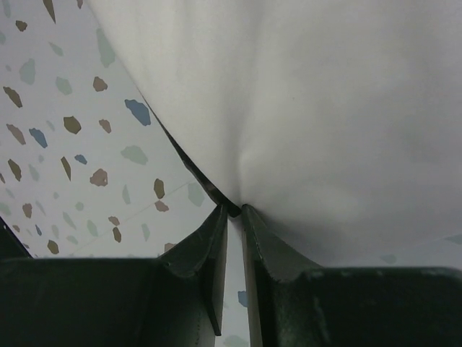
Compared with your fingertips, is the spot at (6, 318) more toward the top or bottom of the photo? Bottom
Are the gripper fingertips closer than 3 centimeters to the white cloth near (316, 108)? No
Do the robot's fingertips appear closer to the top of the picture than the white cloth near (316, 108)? No
